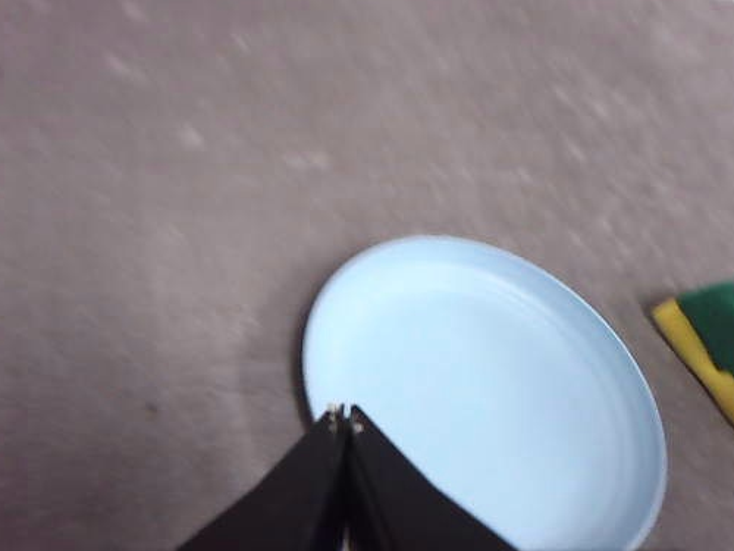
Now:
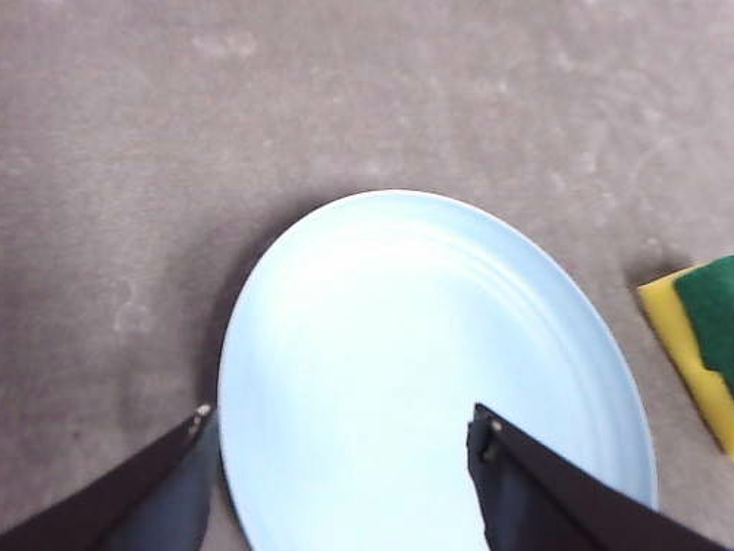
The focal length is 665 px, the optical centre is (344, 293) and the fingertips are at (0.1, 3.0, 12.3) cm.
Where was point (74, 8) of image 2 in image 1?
[206, 145]
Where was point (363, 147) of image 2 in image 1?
[410, 219]
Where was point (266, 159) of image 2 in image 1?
[337, 229]
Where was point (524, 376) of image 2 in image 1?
[549, 376]
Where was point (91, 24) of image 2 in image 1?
[218, 154]
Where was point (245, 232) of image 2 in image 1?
[321, 272]
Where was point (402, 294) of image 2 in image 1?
[442, 315]
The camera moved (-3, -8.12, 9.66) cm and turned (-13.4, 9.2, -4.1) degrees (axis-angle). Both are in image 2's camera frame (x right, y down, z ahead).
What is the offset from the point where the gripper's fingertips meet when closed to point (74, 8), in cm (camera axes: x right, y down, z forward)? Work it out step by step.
In image 1: (206, 145)
Lens distortion: small
Without the rotation = (206, 145) rotated by (13.4, -9.2, 4.1) degrees = (90, -59)
Disparity in y = -59 − 8 = -67 px
Pixels from centre = -59 − 293 = -352 px
Depth = (focal length × move down − pixels from centre × move ahead) ÷ disparity = (665 × (-8.12) − (-352) × 9.66) ÷ (-67) = (-5399.8 − (-3400.32)) ÷ (-67) = -1999.48 ÷ (-67) = 29.8 cm
Right of the camera = (x − centre x) × depth ÷ focal length = (74 − 344) × 29.8 ÷ 665 = -12.1 cm
Down from the camera = (y − centre y) × depth ÷ focal length = (8 − 293) × 29.8 ÷ 665 = -12.8 cm
From the fingertips = (right, down, depth) − fingertips = (-12.1, -12.8, 29.8) − (0.1, 3.0, 12.3) = (-12.2, -15.8, 17.5) cm
Would closing now pinch that exact spot? no
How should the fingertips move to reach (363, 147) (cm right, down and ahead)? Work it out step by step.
In image 1: (410, 219)
Lens distortion: small
Without the rotation = (410, 219) rotated by (13.4, -9.2, 4.1) degrees = (314, 56)
Disparity in y = 56 − 147 = -91 px
Pixels from centre = 56 − 293 = -237 px
Depth = (focal length × move down − pixels from centre × move ahead) ÷ disparity = (665 × (-8.12) − (-237) × 9.66) ÷ (-91) = (-5399.8 − (-2289.42)) ÷ (-91) = -3110.38 ÷ (-91) = 34.2 cm
Right of the camera = (x − centre x) × depth ÷ focal length = (363 − 344) × 34.2 ÷ 665 = 1.0 cm
Down from the camera = (y − centre y) × depth ÷ focal length = (147 − 293) × 34.2 ÷ 665 = -7.5 cm
From the fingertips = (right, down, depth) − fingertips = (1.0, -7.5, 34.2) − (0.1, 3.0, 12.3) = (0.9, -10.5, 21.9) cm
Would closing now pinch that exact spot? no
